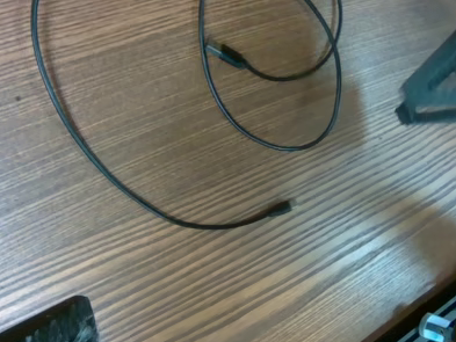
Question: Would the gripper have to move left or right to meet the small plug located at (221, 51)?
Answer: Easy: left.

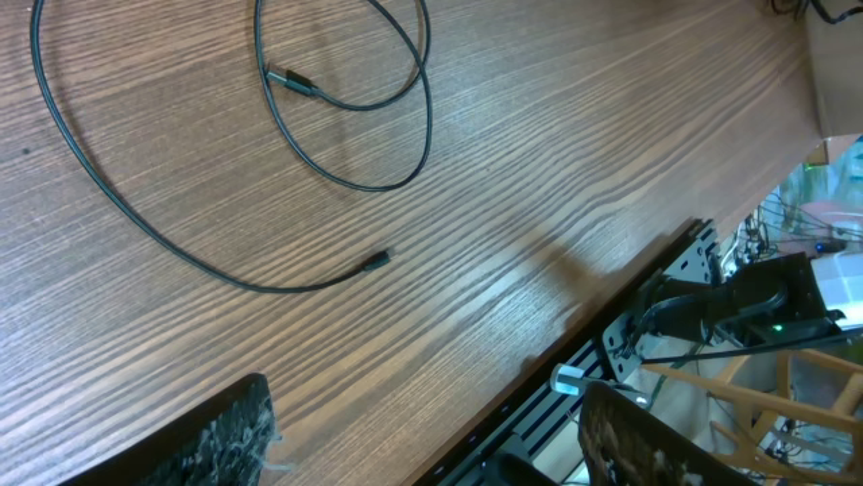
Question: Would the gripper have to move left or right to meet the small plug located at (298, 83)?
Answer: Easy: left.

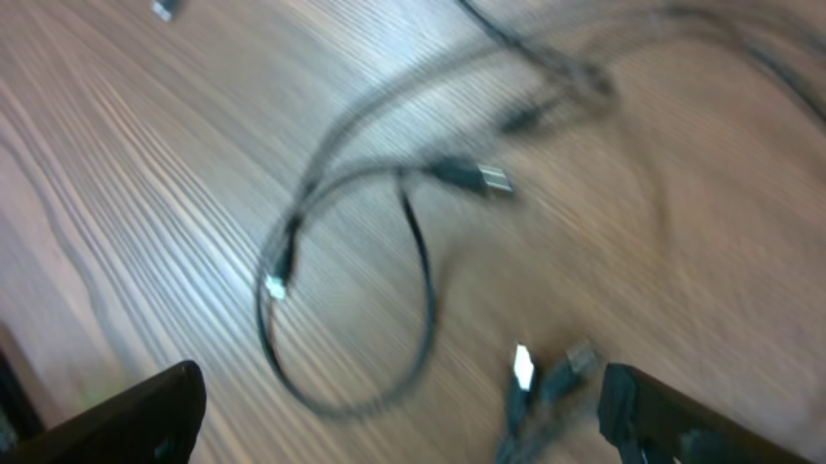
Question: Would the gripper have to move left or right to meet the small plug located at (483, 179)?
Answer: Easy: right.

